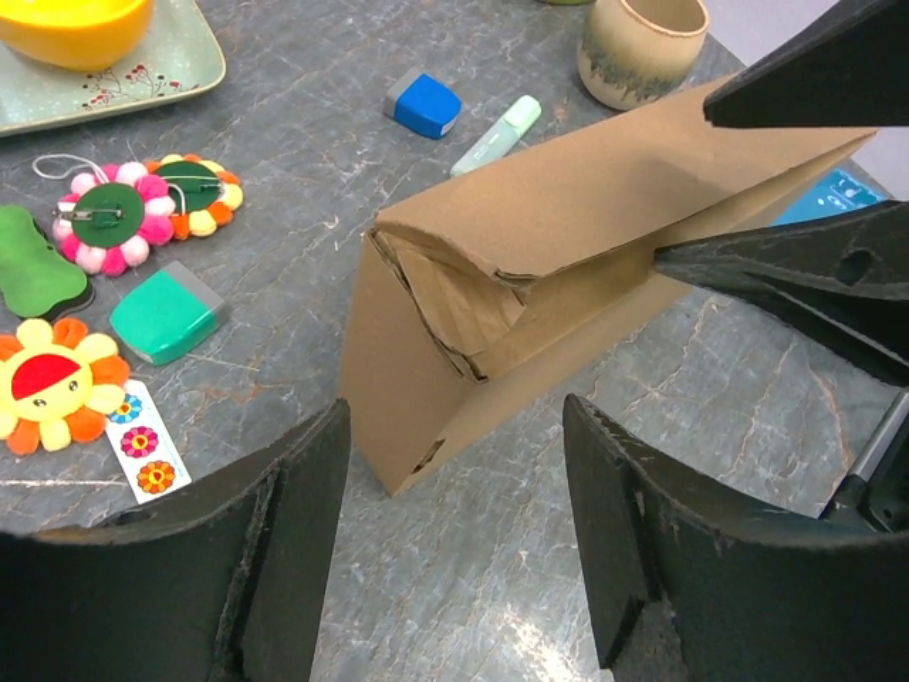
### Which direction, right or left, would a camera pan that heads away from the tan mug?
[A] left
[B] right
[A] left

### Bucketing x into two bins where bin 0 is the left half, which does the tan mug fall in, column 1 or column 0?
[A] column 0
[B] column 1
[B] column 1

